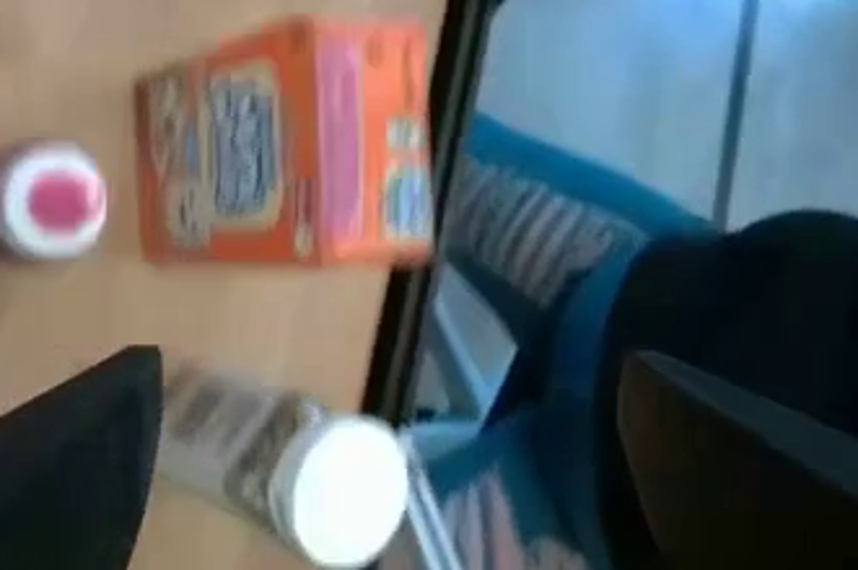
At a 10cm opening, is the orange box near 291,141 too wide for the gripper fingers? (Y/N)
N.
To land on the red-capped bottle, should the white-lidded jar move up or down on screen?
Up.
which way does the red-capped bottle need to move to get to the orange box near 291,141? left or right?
Right.
